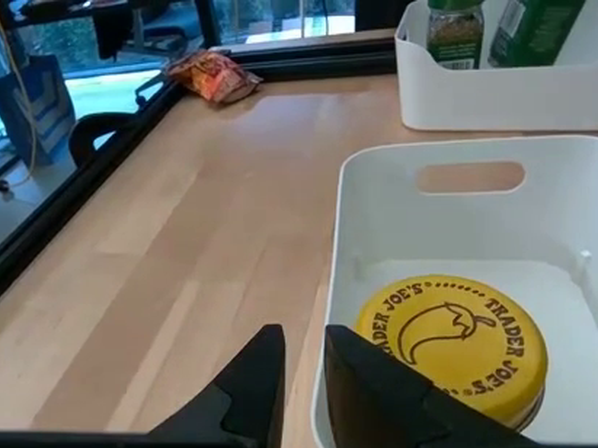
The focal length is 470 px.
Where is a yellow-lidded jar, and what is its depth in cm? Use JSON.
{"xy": [454, 329], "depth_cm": 12.5}
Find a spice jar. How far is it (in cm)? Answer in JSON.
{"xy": [457, 24], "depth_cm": 39.2}
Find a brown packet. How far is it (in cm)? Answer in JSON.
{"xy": [205, 72], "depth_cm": 59.1}
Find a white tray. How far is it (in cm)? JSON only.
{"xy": [578, 95], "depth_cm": 36.7}
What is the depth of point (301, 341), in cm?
27.6
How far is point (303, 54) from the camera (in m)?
0.602
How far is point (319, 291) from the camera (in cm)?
30.5
